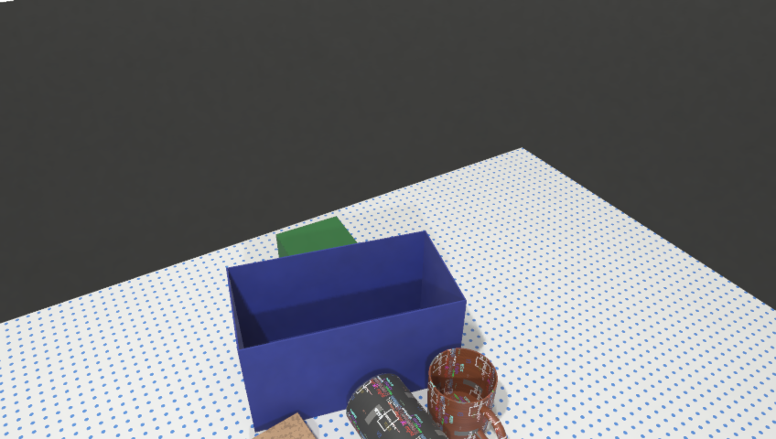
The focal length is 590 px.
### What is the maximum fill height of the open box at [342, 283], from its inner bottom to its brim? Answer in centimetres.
14.0cm

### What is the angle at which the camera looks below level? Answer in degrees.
37 deg

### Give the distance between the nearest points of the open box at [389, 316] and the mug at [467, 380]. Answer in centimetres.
1.4cm

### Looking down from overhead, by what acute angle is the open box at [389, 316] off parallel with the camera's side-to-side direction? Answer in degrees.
17 deg

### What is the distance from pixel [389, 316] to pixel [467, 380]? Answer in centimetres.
14.7cm

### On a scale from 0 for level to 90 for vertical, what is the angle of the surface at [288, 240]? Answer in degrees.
0 deg

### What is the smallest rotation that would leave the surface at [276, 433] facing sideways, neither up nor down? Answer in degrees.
90 deg

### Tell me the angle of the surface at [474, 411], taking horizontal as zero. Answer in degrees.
89 deg

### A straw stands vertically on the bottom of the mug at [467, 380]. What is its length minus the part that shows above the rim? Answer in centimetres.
7.5cm

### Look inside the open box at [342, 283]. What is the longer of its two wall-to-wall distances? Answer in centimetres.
24.9cm

